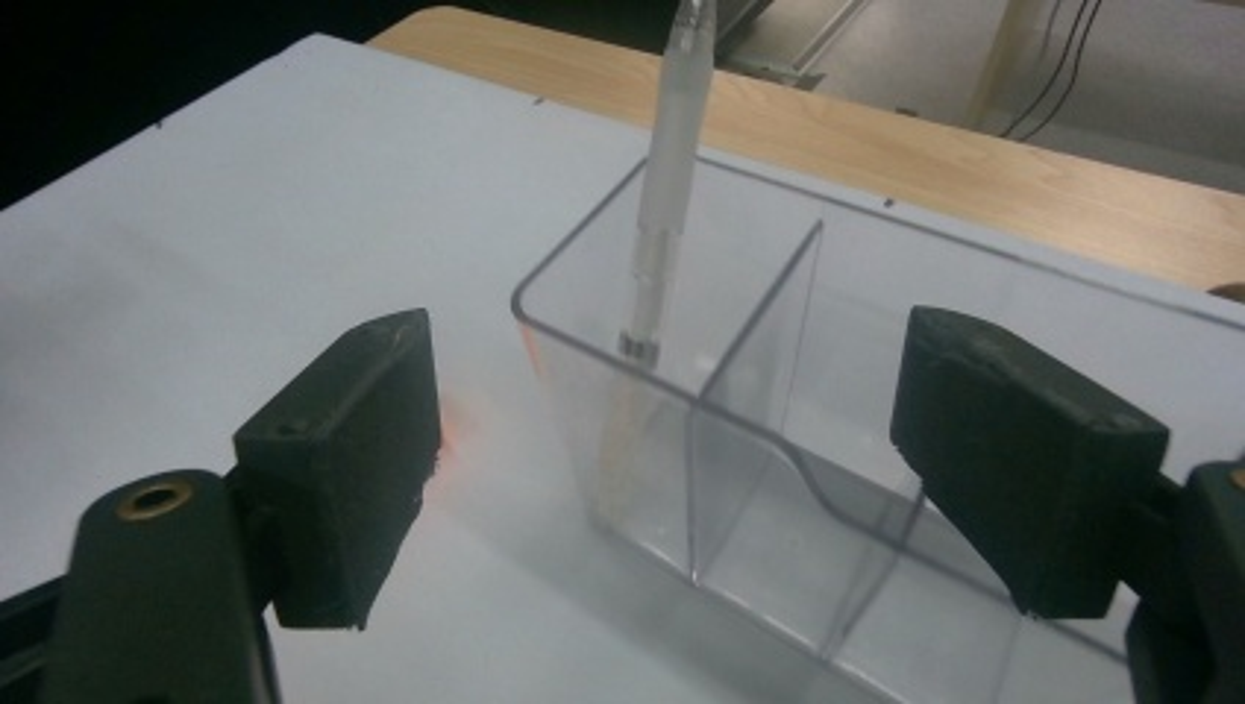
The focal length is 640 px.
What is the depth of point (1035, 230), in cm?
29.7
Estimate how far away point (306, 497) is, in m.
0.066
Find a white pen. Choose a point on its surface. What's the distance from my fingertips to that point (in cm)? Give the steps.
Where the fingertips would meet: pixel (672, 389), depth ≈ 11.2 cm
White pen: pixel (668, 177), depth ≈ 14.6 cm
Forward = object depth - fingertip depth = 14.6 - 11.2 = 3.4 cm
Right of the fingertips ≈ 0.2 cm
Down from the fingertips ≈ -4.6 cm
Distance = √(forward² + right² + down²) = √(3.4² + 0.2² + (-4.6)²) = 5.7 cm
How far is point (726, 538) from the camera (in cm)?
14.9
